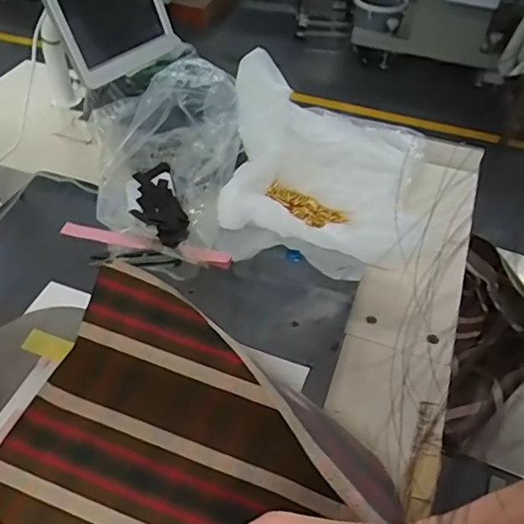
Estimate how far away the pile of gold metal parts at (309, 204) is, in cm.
69.7
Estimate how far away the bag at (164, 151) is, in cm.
64.1
